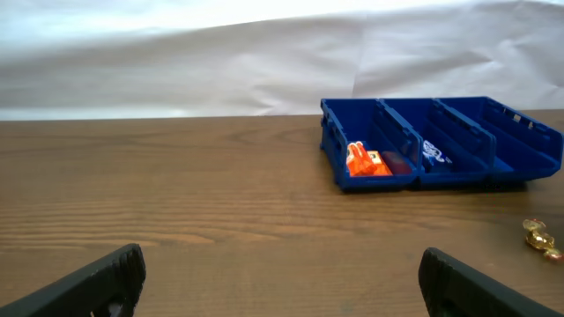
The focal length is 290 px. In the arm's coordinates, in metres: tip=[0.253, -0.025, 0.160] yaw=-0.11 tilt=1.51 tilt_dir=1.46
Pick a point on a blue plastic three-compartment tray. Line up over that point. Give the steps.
Blue plastic three-compartment tray: at (374, 182)
Going straight down, the gripper lands: below the picture
Offset right in the picture ≈ 0.117 m
Offset up in the picture ≈ 0.247 m
Picture right, in the arm's axes = (cos(yaw), sin(yaw)) = (cos(-0.11), sin(-0.11)) = (0.994, -0.110)
Picture up, in the arm's axes = (-sin(yaw), cos(yaw)) = (0.110, 0.994)
Move = offset right × picture right + offset up × picture up = 0.117 × (0.994, -0.110) + 0.247 × (0.110, 0.994) = (0.143, 0.233) m
Target = tip + move = (0.253, -0.025) + (0.143, 0.233) = (0.396, 0.208) m
Distance to move = √(0.143² + 0.233²) = 0.273 m
Lined up before the move (within 0.02 m)? 0.273 ≥ 0.02, so no
